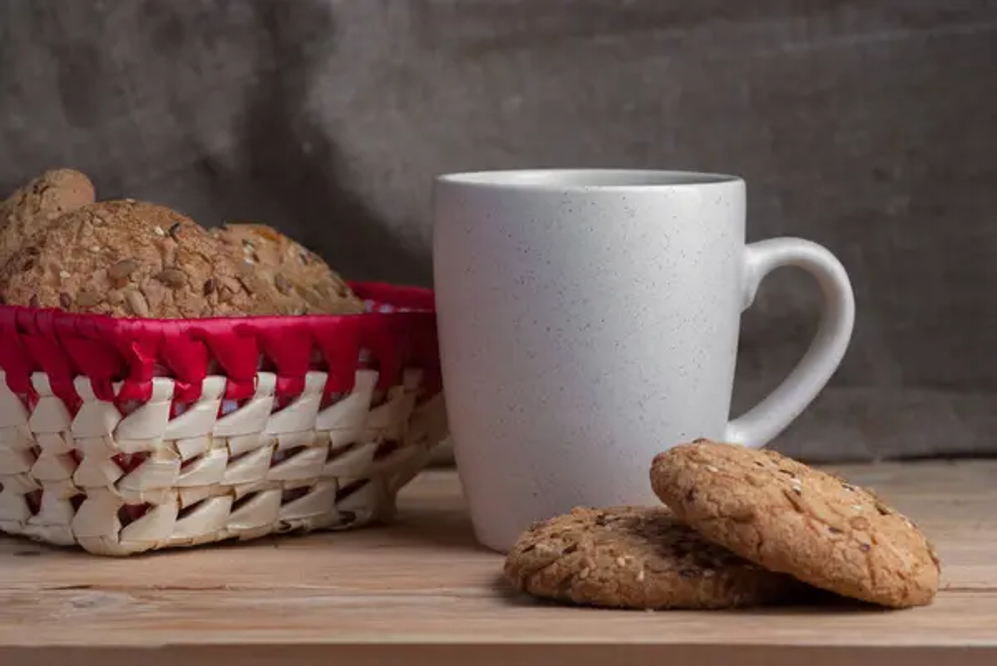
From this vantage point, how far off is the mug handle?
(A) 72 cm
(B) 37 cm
A

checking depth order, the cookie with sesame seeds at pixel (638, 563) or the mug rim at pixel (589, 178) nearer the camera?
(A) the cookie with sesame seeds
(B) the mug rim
A

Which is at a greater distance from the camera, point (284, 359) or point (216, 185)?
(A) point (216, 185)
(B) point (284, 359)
A

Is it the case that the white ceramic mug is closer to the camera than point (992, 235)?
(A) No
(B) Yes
B

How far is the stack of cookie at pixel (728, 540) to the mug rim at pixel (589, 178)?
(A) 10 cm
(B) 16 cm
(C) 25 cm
B

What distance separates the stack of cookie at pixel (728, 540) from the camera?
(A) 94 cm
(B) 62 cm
B

